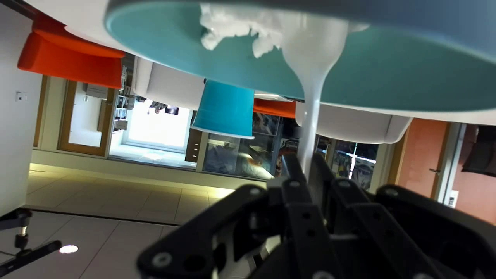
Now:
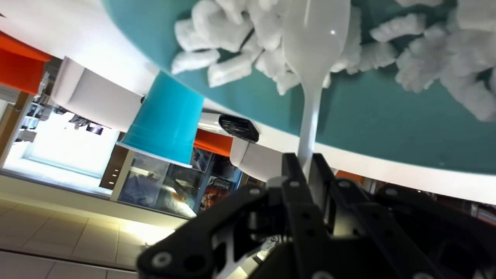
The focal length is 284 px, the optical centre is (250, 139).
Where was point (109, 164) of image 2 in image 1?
[190, 140]
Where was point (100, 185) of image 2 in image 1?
[186, 159]
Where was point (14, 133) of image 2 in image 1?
[111, 124]
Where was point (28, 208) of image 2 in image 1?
[134, 184]
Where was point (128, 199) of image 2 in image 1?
[211, 169]
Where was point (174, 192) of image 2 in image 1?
[250, 158]
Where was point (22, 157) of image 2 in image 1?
[121, 143]
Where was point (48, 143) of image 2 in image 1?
[139, 129]
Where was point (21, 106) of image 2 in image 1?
[111, 100]
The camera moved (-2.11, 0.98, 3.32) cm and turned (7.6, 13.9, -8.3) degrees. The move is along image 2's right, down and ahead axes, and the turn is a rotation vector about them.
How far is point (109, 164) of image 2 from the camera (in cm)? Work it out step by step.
In image 1: (190, 140)
Lens distortion: small
Corrected for the turn = (190, 140) rotated by (-7.6, -13.9, 8.3) degrees = (110, 165)
Disparity in x = 110 - 109 = 1 px, too small to triangulate
Depth ~ 579.8 cm
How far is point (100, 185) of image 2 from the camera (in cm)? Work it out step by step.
In image 1: (186, 159)
Lens distortion: small
Corrected for the turn = (186, 159) rotated by (-7.6, -13.9, 8.3) degrees = (101, 185)
Disparity in x = 101 - 100 = 1 px, too small to triangulate
Depth ~ 575.1 cm
